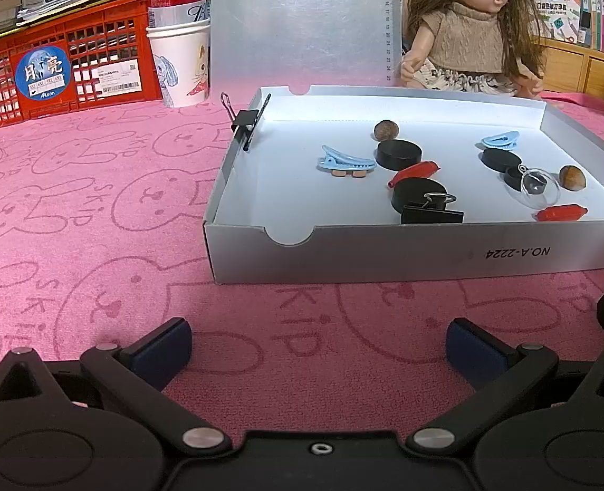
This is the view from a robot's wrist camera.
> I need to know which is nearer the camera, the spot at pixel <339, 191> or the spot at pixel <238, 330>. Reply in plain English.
The spot at pixel <238, 330>, by the look of it.
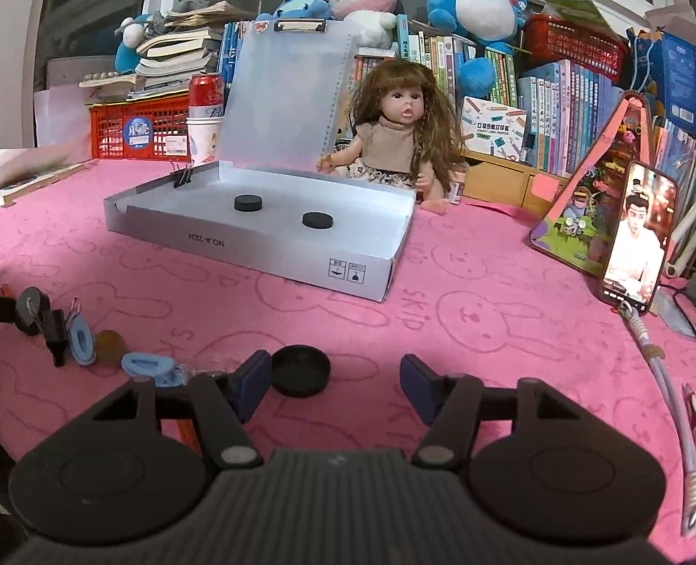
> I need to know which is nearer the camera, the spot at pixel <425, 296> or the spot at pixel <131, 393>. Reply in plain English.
The spot at pixel <131, 393>, by the look of it.
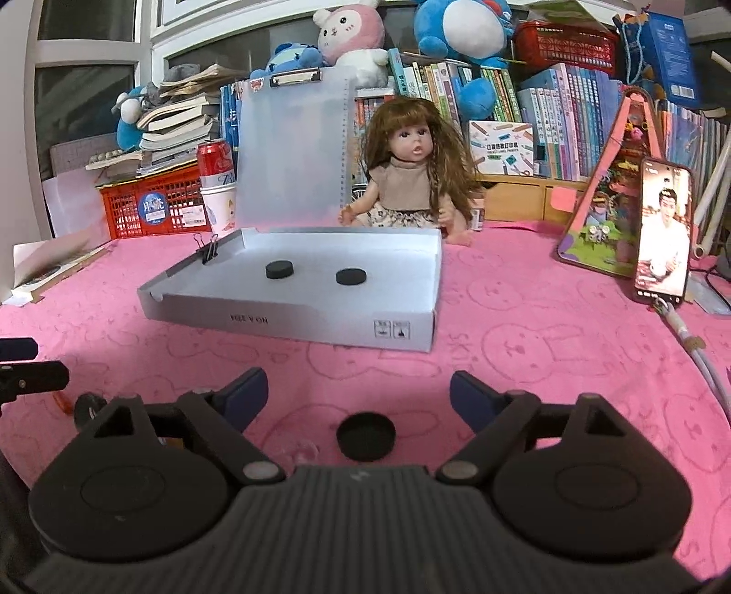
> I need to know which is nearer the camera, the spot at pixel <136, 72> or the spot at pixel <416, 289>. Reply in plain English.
The spot at pixel <416, 289>, by the look of it.
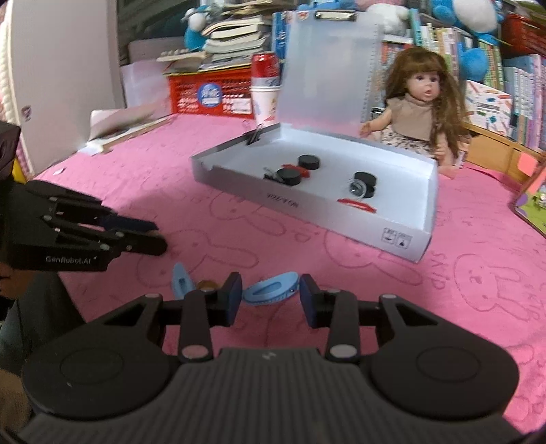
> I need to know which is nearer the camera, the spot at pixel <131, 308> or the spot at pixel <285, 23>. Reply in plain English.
The spot at pixel <131, 308>, by the look of it.
